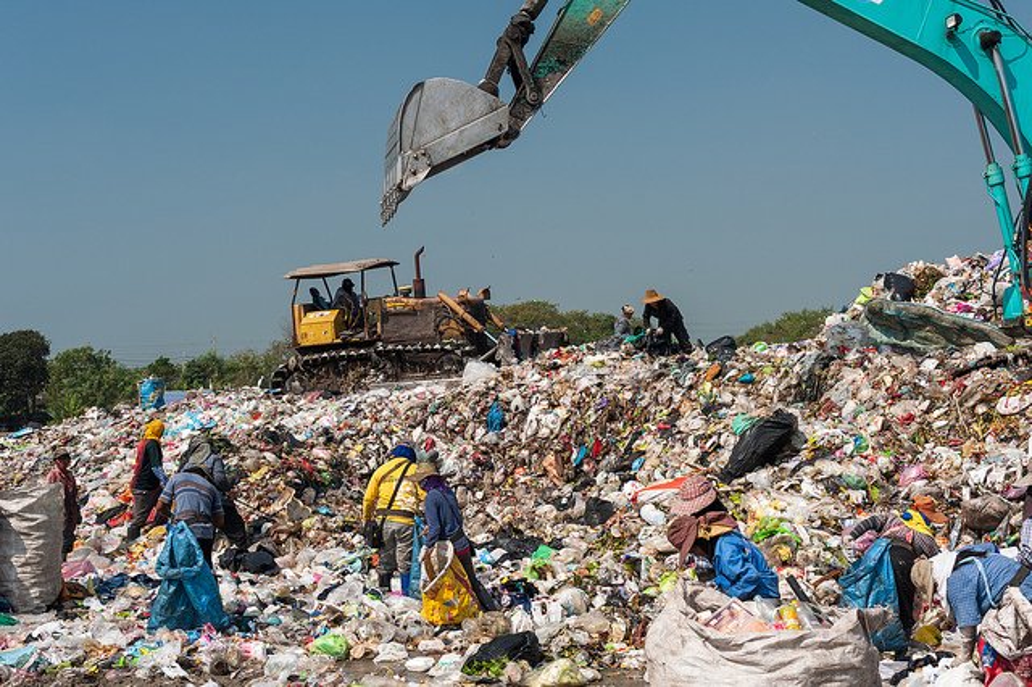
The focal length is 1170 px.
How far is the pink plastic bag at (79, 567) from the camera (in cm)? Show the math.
Edges: (62, 578), (96, 567)
Physical size ~ 29.5 cm
Size in the image = sqrt((96 - 62)**2 + (578 - 567)**2) = 36 px
Depth = focal length * physical size / size in the image = 1170 * 29.5 / 36 = 958.8 cm
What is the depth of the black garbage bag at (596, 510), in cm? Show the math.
Edges: (583, 511), (615, 511)
Physical size ~ 29.9 cm
Size in the image = 615 - 583 = 32 px
Depth = focal length * physical size / size in the image = 1170 * 29.9 / 32 = 1093.2 cm
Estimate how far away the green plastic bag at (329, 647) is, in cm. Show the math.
Edges: (311, 642), (349, 652)
Physical size ~ 24.1 cm
Size in the image = sqrt((349 - 311)**2 + (652 - 642)**2) = 39 px
Depth = focal length * physical size / size in the image = 1170 * 24.1 / 39 = 723.0 cm
